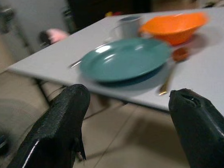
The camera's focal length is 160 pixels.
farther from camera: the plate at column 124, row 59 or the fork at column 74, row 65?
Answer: the fork
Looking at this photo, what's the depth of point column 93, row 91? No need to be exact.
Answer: 0.39 m
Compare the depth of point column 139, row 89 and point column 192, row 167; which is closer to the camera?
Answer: point column 192, row 167
